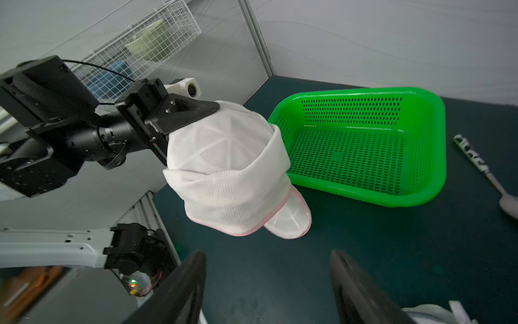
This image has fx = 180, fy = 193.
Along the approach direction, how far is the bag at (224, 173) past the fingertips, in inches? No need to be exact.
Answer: 4 in from the fingertips.
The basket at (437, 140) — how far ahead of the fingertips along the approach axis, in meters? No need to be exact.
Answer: 0.23 m ahead.
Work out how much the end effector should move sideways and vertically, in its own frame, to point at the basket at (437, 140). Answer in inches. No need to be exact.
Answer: It's 12 in to the right and 1 in down in the gripper's frame.
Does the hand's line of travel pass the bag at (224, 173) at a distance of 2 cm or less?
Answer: no
